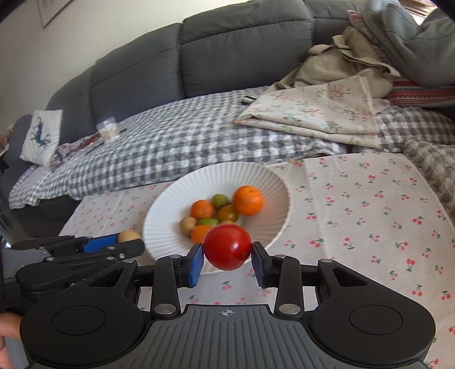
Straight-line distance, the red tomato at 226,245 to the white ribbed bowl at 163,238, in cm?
about 18.5 centimetres
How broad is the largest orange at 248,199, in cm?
about 4.1 centimetres
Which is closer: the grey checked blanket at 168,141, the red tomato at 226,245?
the red tomato
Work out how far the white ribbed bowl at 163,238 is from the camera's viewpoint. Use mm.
about 286 millimetres
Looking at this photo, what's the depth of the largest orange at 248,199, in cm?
about 27.5 centimetres
